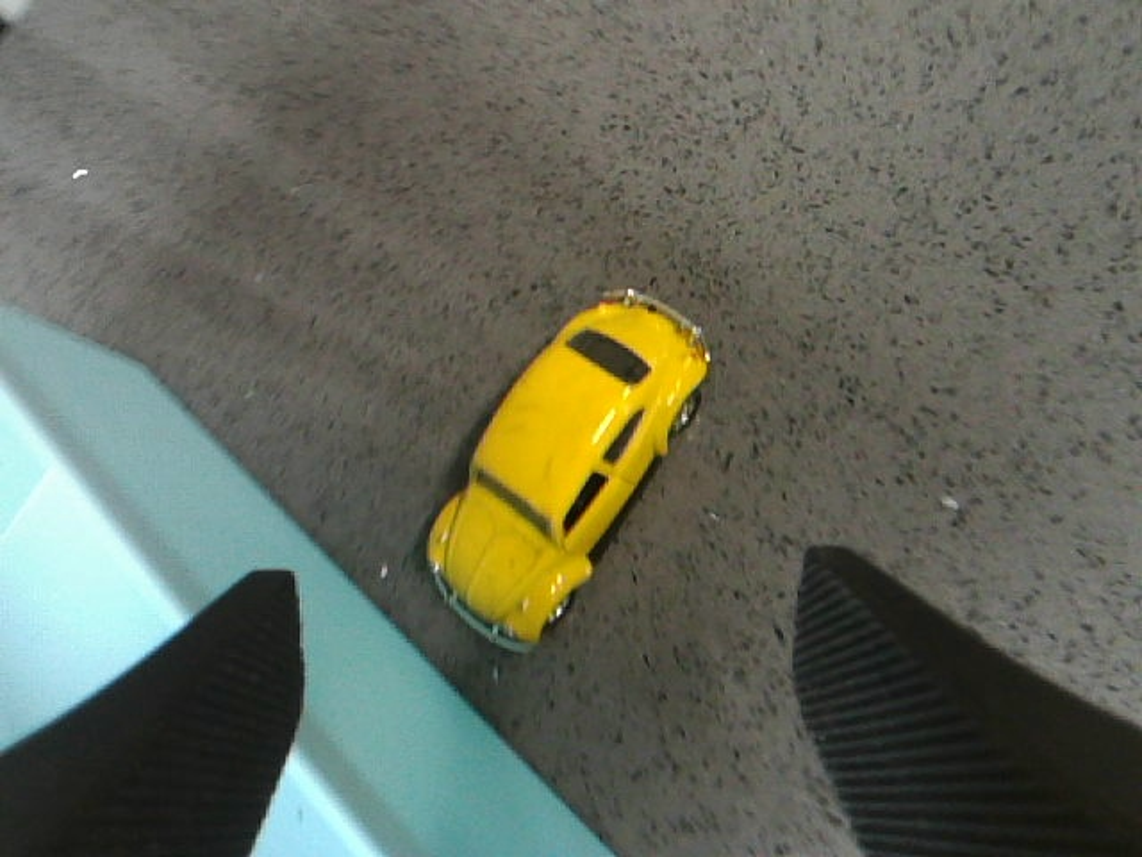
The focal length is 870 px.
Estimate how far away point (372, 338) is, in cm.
32.5
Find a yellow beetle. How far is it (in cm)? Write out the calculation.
Pixel: (573, 438)
Endpoints: (492, 417), (624, 502)
Span in the image = √((624 - 492)² + (502 - 417)²) = 157 px
True span ≈ 4.7 cm
Distance from the camera = focal length · true span / span in the image = 870 · 4.7 / 157 = 26.0 cm
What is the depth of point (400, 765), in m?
0.20
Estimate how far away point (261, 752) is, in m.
0.10
